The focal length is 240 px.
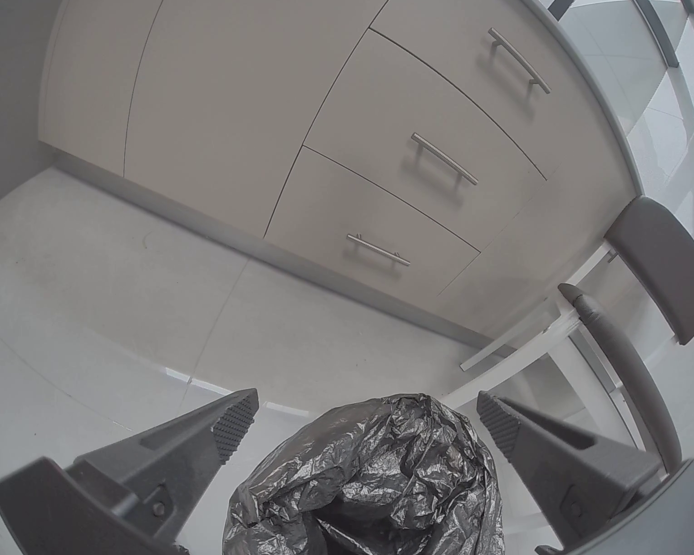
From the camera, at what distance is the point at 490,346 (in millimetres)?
639

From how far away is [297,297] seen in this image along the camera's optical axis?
0.590m

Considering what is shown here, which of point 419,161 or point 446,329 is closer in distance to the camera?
point 419,161

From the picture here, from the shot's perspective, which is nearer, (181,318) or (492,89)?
(492,89)

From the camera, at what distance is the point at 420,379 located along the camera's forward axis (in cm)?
59.9

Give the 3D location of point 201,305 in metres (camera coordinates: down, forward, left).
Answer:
(0.057, 0.441, 0.299)

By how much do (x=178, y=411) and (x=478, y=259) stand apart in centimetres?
67.5

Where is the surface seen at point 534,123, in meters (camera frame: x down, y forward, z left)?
(-0.289, 0.306, -0.341)

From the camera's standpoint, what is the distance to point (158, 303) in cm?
39.1

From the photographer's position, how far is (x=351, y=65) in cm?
28.7

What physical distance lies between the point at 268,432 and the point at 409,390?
1.195ft

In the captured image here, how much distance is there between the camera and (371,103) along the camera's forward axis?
326 mm

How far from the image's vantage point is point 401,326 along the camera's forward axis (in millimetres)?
719

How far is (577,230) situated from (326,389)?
0.731 metres

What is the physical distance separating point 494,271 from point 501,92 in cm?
41.3

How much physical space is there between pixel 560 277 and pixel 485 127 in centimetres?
52.2

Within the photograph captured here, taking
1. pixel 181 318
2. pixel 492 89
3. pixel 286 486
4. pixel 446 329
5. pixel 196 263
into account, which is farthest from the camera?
pixel 446 329

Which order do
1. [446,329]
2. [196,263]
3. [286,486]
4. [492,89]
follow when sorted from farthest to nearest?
[446,329]
[196,263]
[492,89]
[286,486]

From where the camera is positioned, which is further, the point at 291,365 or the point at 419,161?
the point at 291,365

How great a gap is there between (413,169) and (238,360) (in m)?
0.477

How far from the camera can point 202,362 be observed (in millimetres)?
368

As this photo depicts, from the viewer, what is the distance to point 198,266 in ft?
1.636

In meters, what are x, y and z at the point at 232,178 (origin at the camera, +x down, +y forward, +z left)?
(-0.191, 0.413, 0.223)
